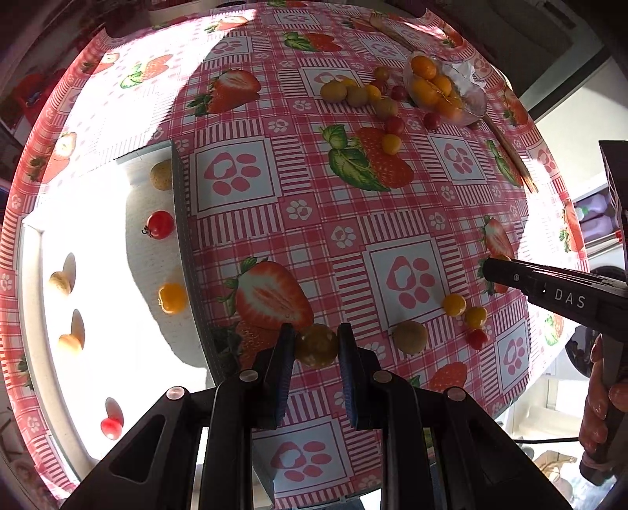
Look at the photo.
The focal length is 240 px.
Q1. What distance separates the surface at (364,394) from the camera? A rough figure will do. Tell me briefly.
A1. Relative to the camera, the surface at (364,394) sits at a depth of 7 centimetres.

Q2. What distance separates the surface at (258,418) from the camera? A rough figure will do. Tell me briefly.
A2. Relative to the camera, the surface at (258,418) sits at a depth of 6 centimetres.

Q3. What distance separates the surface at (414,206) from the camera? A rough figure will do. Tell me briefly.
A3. Relative to the camera, the surface at (414,206) sits at a depth of 21 centimetres.

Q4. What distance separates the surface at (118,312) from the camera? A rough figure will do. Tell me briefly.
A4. Relative to the camera, the surface at (118,312) sits at a depth of 14 centimetres.

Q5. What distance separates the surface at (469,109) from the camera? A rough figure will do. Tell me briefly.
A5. Relative to the camera, the surface at (469,109) sits at a depth of 24 centimetres.

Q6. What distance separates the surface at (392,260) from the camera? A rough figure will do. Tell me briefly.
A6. Relative to the camera, the surface at (392,260) sits at a depth of 19 centimetres.

